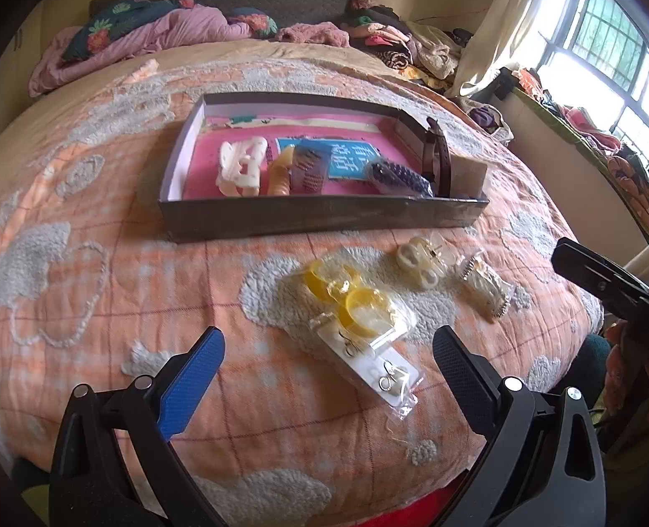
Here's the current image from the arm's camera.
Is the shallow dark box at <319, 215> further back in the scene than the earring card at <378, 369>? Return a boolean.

True

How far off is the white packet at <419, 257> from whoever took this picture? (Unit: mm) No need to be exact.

192 mm.

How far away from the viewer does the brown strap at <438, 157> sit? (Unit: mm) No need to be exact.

251 mm.

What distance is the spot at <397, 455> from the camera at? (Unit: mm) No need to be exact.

123 mm.

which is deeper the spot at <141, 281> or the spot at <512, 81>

The spot at <512, 81>.

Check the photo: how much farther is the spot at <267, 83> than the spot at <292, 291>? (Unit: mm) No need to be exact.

239 mm.

